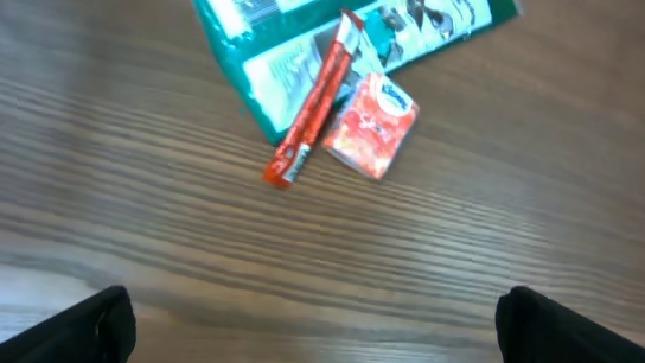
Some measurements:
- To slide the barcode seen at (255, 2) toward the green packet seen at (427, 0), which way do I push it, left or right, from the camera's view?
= right
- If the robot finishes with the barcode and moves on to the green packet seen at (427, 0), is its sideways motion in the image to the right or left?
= right
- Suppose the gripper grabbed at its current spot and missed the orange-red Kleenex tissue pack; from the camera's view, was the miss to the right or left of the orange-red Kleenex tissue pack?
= left
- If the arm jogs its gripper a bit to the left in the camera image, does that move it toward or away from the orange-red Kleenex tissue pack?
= away from
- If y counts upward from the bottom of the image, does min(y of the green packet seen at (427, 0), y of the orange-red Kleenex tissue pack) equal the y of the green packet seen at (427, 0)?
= no
